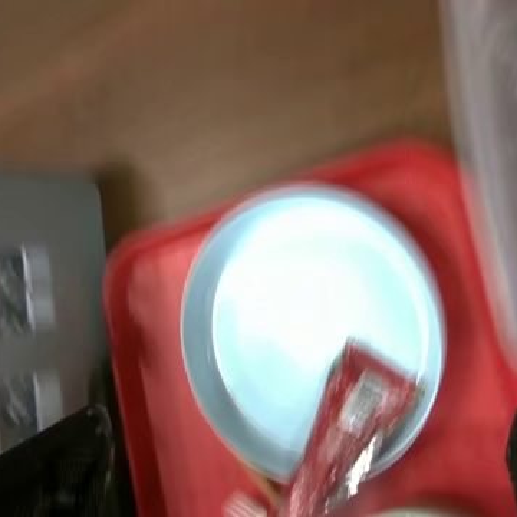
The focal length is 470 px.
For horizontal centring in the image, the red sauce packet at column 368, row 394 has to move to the left.
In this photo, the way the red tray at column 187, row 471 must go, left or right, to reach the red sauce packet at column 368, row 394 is right.
